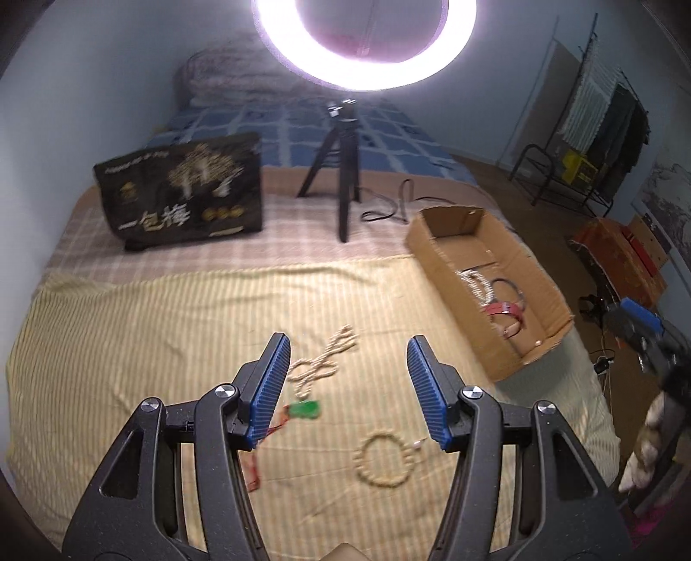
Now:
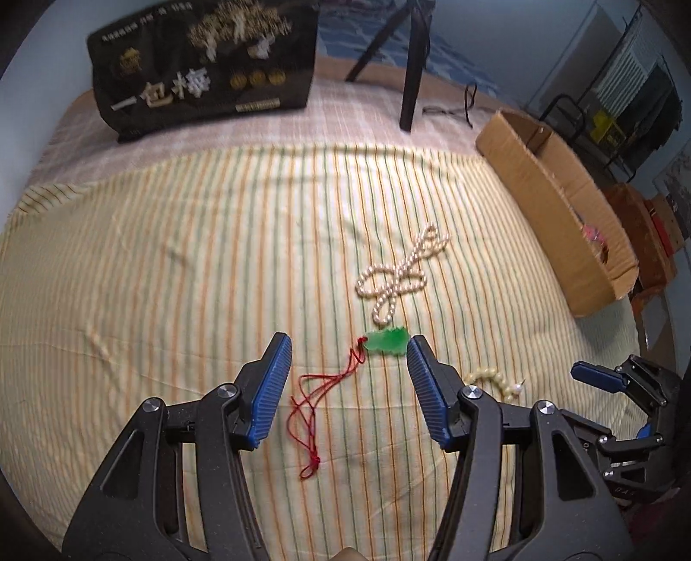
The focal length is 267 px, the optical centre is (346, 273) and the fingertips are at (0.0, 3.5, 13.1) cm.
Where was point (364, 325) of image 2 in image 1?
[289, 398]
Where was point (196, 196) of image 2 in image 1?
[185, 308]
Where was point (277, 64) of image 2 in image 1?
[236, 201]
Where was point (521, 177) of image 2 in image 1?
[436, 269]
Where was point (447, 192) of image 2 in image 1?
[365, 296]
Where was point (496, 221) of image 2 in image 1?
[409, 313]
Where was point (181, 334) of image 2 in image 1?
[178, 397]
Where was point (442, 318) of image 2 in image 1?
[348, 393]
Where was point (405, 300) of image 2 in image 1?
[320, 382]
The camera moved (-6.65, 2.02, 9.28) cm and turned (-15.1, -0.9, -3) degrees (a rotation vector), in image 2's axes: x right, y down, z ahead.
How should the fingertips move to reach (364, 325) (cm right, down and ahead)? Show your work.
In image 1: (289, 398)
Lens distortion: too large to triangulate
Depth by eye ≈ 16.5 cm
Right of the camera = (x − centre x) × depth ÷ focal length = (364 − 346) × 16.5 ÷ 267 = 1.1 cm
Down from the camera = (y − centre y) × depth ÷ focal length = (325 − 273) × 16.5 ÷ 267 = 3.2 cm
From the fingertips = (right, down, depth) − fingertips = (1.1, 3.2, 16.5) − (0.0, 3.5, 13.1) = (1.1, -0.3, 3.4) cm
Would closing now pinch that exact spot? no
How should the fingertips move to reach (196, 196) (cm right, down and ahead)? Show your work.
In image 1: (185, 308)
Lens distortion: too large to triangulate
Depth by eye ≈ 17.8 cm
Right of the camera ≈ -11.7 cm
Down from the camera ≈ -6.0 cm
From the fingertips = (right, down, depth) − fingertips = (-11.7, -6.0, 17.8) − (0.0, 3.5, 13.1) = (-11.7, -9.5, 4.7) cm
Would closing now pinch that exact spot? no
